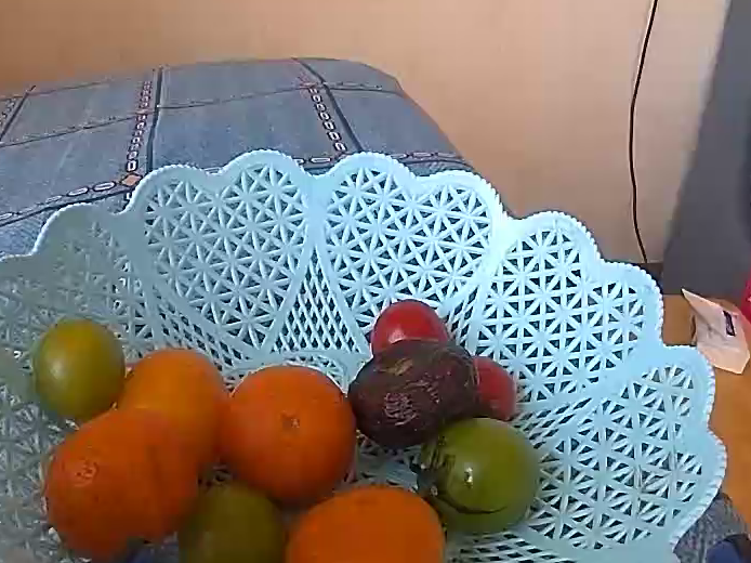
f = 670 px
Please identify which of the visible fruit seen at column 363, row 559 and the light blue lattice basket is nearest the camera. Reply in plain English.
The visible fruit seen at column 363, row 559 and the light blue lattice basket differ in depth, and the closer of them is the visible fruit.
open gripper how much for the dark avocado seen at column 411, row 388 in centimeters? Reply in plain English.
The estimated width of the dark avocado seen at column 411, row 388 is 3.7 cm.
Can you measure the visible fruit seen at column 363, row 559 to the dark avocado seen at column 411, row 388 in centimeters? Reply in plain English.
A string stretched from the visible fruit seen at column 363, row 559 to the dark avocado seen at column 411, row 388 would measure 5.6 cm.
